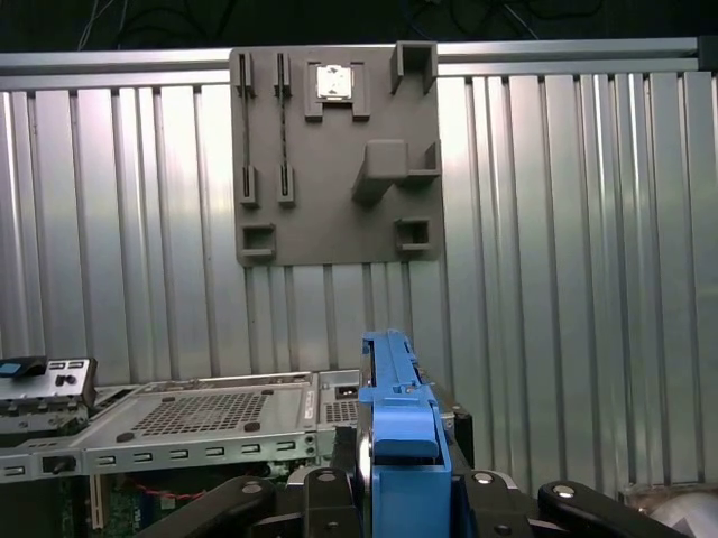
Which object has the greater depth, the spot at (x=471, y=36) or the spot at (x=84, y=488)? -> It would be the spot at (x=471, y=36).
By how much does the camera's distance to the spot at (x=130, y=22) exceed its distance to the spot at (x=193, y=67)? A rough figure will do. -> That's about 32in.
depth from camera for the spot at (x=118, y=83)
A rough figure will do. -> I'd say 17in.
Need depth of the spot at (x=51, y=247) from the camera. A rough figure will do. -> The depth is 17in.
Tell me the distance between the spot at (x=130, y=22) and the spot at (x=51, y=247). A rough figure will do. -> It's about 44in.
